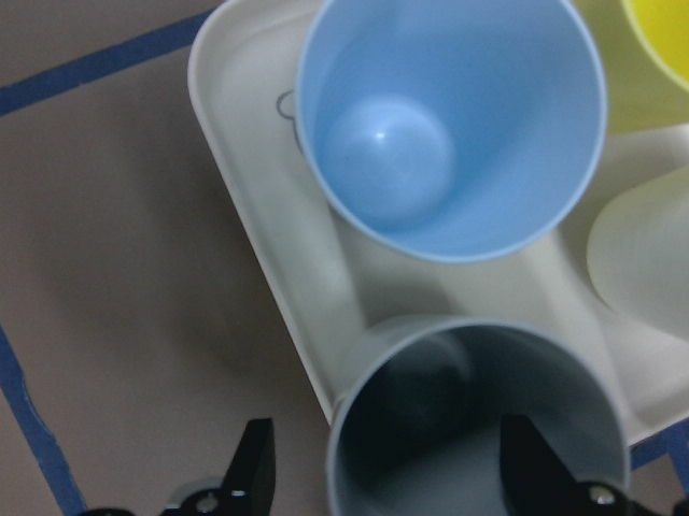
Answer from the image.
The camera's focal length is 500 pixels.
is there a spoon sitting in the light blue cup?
No, the light blue cup is empty.
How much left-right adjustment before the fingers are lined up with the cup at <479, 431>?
Right: 3.7 cm.
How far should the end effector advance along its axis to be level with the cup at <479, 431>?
2.6 cm.
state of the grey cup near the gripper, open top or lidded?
open top, no lid
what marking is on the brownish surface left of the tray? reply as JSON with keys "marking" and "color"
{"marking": "tape-like stripes", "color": "blue"}
